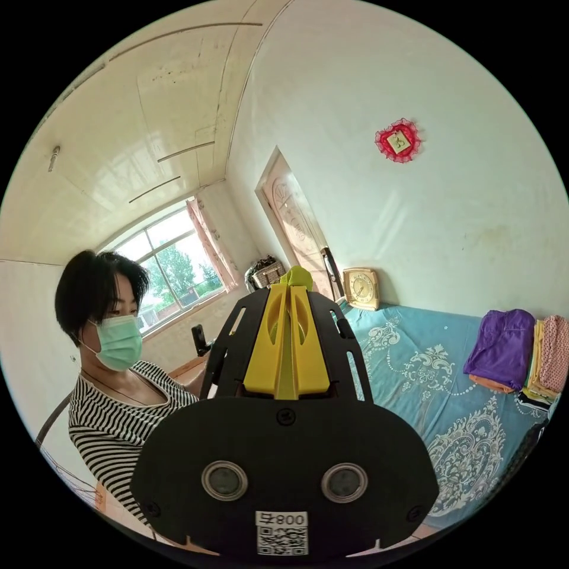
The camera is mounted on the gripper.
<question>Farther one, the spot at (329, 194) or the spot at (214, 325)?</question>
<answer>Ranking the spot at (329, 194) and the spot at (214, 325) by depth, the farther comes out as the spot at (214, 325).</answer>
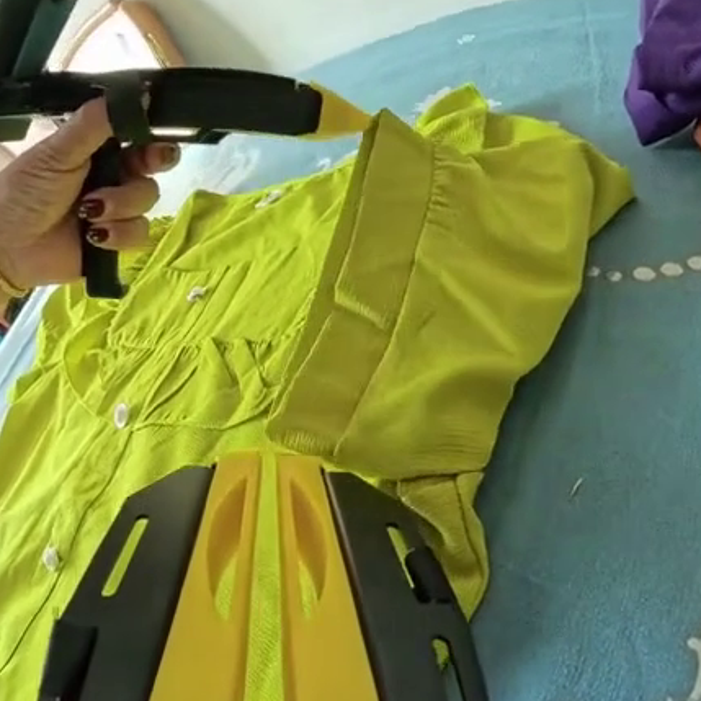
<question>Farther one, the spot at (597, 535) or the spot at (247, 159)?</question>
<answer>Ranking the spot at (597, 535) and the spot at (247, 159) by depth, the farther comes out as the spot at (247, 159).</answer>
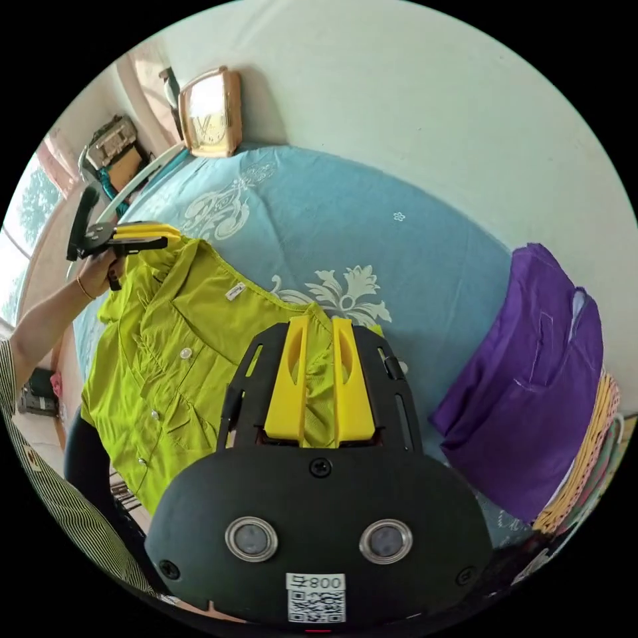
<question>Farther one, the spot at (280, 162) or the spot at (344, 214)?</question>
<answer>Ranking the spot at (280, 162) and the spot at (344, 214) by depth, the farther comes out as the spot at (280, 162).</answer>
